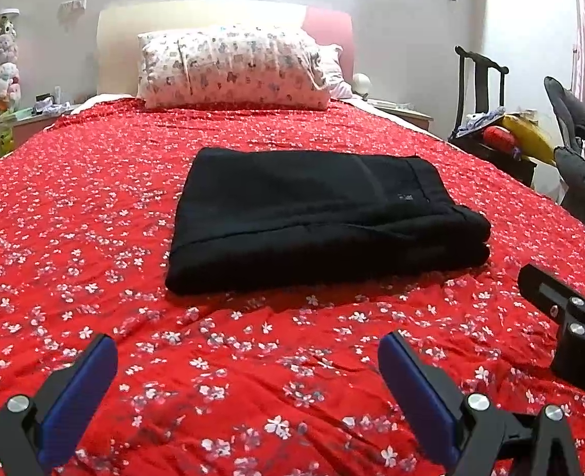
From the viewpoint of this photo, the spot at (4, 88) is 111cm away.
The camera's distance to the spot at (43, 56) is greater than its distance to the spot at (65, 308) by 107cm.
The distance of the spot at (464, 61) from the spot at (4, 88) is about 279cm.
In this image, the depth of the spot at (174, 348) is roughly 17cm.
